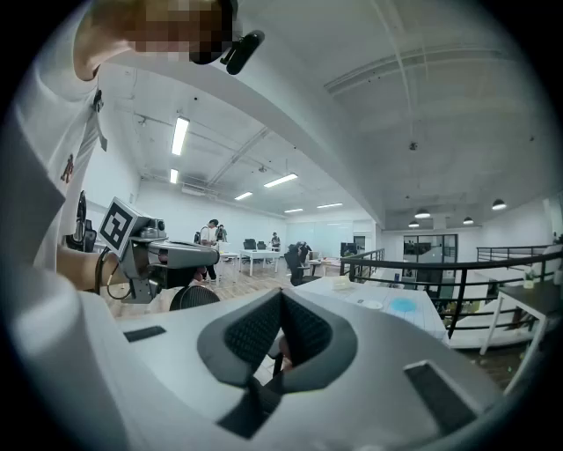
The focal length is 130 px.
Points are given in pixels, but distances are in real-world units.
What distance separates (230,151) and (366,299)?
13.161 ft

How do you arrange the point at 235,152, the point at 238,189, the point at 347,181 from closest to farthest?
1. the point at 347,181
2. the point at 235,152
3. the point at 238,189

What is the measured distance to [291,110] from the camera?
36.07 inches

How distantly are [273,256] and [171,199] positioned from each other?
4.573m

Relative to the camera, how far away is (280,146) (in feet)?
10.218

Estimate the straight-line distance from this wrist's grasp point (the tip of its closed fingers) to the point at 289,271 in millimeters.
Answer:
5071

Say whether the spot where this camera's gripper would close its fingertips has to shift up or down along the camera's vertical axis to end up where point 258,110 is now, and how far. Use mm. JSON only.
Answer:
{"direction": "up", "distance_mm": 921}

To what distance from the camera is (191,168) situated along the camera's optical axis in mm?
3871

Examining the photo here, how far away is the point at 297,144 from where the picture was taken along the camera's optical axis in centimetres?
120.2

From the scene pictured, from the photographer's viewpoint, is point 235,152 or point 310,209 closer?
point 235,152

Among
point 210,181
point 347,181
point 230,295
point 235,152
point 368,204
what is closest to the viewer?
point 347,181

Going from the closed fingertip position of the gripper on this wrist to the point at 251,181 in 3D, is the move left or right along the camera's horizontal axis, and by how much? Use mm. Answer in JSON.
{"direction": "left", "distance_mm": 1319}

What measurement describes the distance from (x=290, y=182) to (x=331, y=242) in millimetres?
3220

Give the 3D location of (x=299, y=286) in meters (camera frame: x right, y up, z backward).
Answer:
(0.169, -0.635, -1.240)

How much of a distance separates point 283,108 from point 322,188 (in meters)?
5.046

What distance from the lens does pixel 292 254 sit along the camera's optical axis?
2.725 meters

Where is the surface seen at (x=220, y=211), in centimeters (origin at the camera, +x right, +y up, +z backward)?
(-277.1, 49.8, -556.6)

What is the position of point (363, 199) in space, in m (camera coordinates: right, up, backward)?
(1.711, 0.496, -2.518)

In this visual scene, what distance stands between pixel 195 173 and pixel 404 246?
34.055ft

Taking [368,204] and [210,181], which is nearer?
[368,204]

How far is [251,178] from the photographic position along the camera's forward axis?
5.036 metres

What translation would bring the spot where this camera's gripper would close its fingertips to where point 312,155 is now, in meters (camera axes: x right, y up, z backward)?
(0.342, 0.805, -1.256)

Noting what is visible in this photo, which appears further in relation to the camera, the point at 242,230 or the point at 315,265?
the point at 242,230

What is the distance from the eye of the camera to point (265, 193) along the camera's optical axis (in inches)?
257.64

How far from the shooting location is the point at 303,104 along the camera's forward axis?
1092 mm

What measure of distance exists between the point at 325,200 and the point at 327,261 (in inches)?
166.76

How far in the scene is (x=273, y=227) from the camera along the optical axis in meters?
7.002
